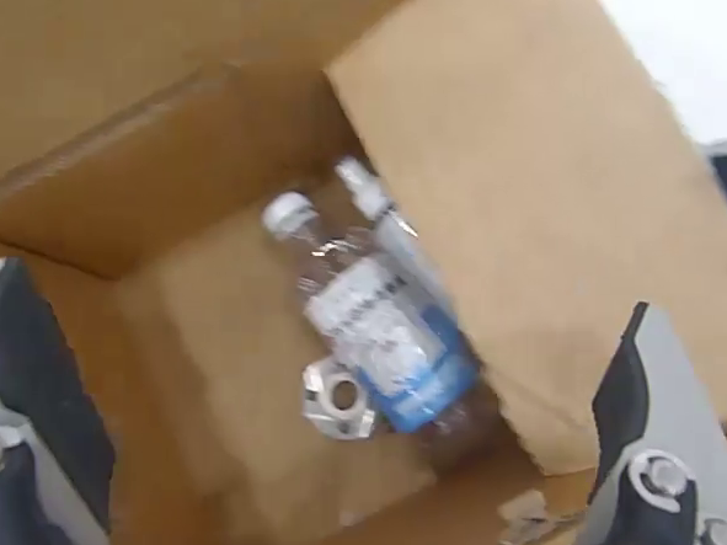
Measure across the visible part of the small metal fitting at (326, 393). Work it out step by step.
Actual span: about 5.6 cm
Endpoints: (308, 367), (360, 440)
Span in the image = sqrt((360 - 308)^2 + (440 - 367)^2) = 90 px
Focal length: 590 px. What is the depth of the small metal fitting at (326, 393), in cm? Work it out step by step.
Distance from the camera = focal length * actual span / span in the image = 590 * 5.6 / 90 = 36.7 cm
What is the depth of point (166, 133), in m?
0.28
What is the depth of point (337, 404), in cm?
37.6
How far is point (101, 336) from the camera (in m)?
0.36
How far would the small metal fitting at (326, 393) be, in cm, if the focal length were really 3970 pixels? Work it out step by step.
Distance from the camera = focal length * actual span / span in the image = 3970 * 5.6 / 90 = 247.0 cm
